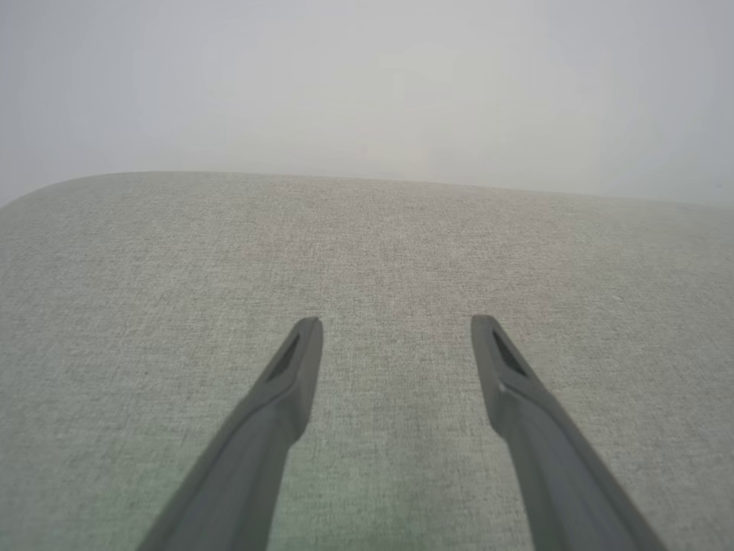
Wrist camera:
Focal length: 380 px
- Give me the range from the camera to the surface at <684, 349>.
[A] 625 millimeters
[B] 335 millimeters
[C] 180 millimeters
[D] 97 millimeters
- C
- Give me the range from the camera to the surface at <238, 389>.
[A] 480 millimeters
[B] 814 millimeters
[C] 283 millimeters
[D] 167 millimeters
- D
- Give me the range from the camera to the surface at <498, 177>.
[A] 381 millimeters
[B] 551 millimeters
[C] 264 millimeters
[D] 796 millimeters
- B
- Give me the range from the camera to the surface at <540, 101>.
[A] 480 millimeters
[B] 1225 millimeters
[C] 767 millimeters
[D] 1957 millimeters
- A
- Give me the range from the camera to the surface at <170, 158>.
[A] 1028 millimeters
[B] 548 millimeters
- B
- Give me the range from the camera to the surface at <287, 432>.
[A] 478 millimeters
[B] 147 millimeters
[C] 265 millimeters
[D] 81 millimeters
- D
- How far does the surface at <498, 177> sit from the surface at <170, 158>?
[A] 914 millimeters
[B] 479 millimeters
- B
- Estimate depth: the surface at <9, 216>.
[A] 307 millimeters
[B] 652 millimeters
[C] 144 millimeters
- A
